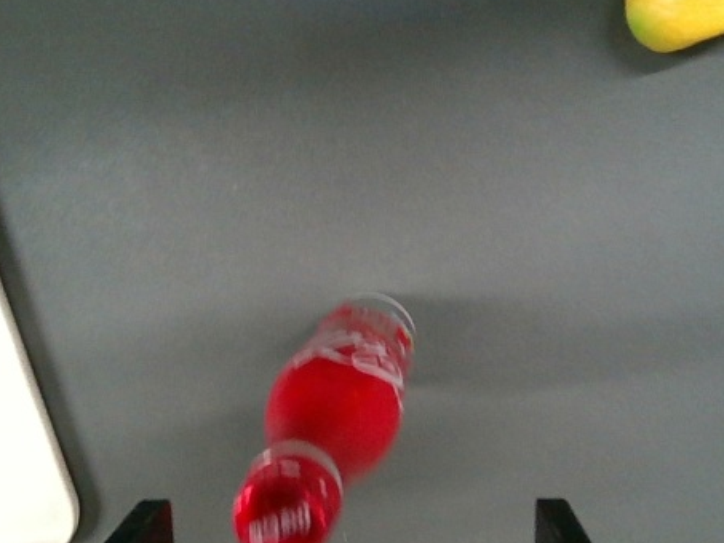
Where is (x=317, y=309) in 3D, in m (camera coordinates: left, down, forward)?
(0.024, 0.020, 0.331)

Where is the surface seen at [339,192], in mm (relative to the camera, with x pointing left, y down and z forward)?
(11, -41, 321)

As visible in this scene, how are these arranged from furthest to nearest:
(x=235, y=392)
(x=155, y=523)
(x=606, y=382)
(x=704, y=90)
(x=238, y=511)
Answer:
(x=235, y=392) → (x=606, y=382) → (x=704, y=90) → (x=238, y=511) → (x=155, y=523)

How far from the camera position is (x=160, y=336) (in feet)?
1.124

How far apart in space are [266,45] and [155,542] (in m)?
0.253

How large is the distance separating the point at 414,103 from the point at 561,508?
228mm

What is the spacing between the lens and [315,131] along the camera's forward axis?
31.9 centimetres

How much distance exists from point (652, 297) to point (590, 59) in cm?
12.2

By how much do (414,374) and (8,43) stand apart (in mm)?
275

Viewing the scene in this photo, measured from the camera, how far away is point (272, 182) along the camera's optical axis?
0.325 meters

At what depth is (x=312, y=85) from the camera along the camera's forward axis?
0.316 m

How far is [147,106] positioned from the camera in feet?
1.074

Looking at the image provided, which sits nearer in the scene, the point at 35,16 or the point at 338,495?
the point at 338,495

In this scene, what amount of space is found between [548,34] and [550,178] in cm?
6.9

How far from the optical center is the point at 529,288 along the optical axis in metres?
0.315

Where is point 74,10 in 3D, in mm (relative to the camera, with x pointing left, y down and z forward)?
(147, -134, 325)

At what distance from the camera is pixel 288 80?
317 millimetres

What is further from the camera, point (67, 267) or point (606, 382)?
point (67, 267)

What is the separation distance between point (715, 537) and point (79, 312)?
372mm

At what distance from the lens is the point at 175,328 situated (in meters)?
0.341

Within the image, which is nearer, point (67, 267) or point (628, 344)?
point (628, 344)

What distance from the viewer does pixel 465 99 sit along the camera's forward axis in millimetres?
307

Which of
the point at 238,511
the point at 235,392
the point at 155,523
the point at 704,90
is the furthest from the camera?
the point at 235,392
